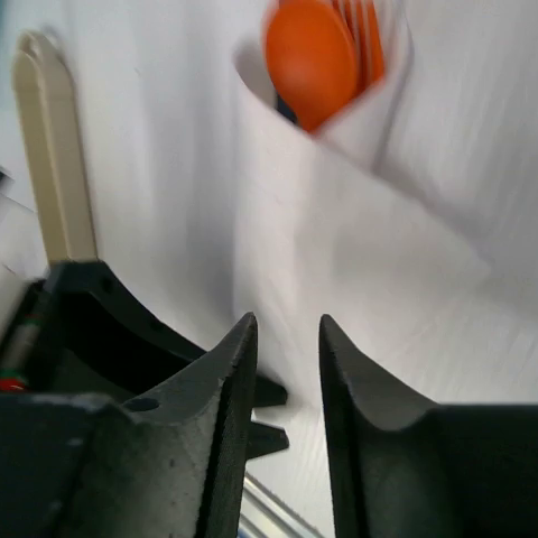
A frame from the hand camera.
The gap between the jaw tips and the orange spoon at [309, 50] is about 9.5 cm.
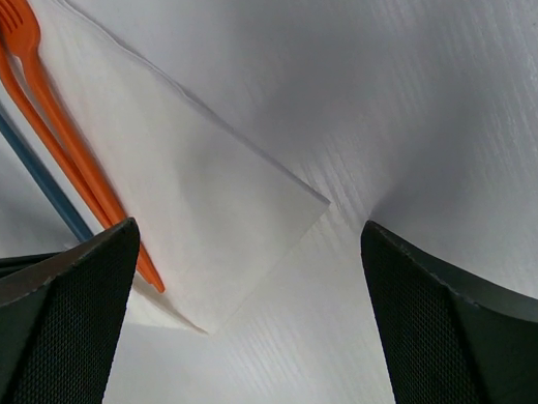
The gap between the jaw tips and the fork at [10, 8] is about 13.9 cm.
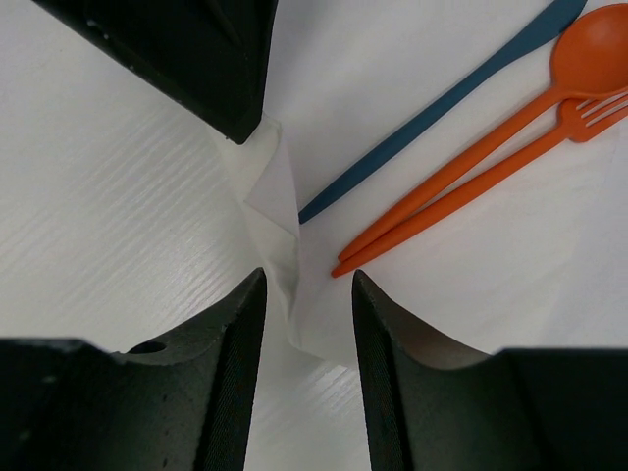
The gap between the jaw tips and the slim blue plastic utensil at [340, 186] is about 4.9 cm.
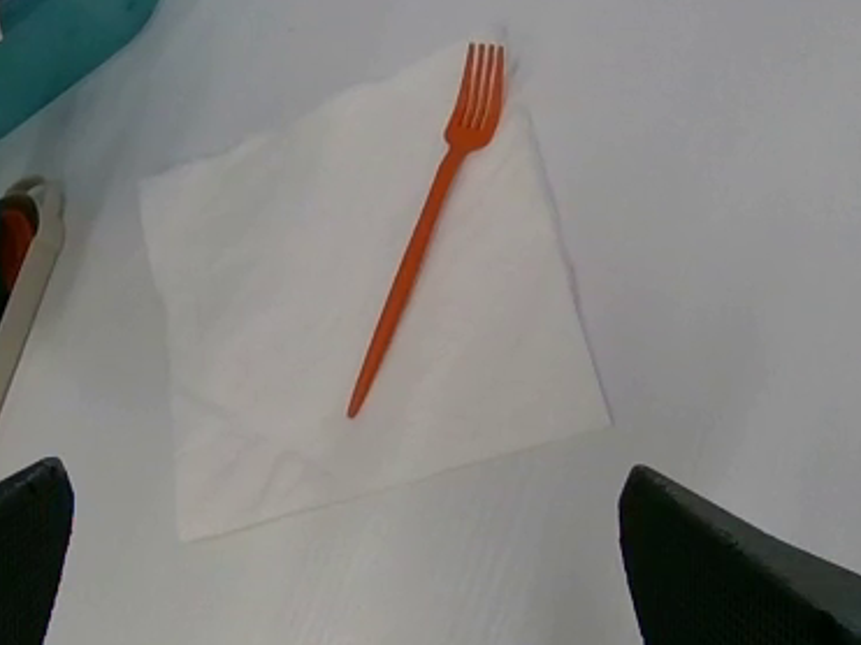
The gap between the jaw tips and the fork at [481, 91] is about 30.2 cm.
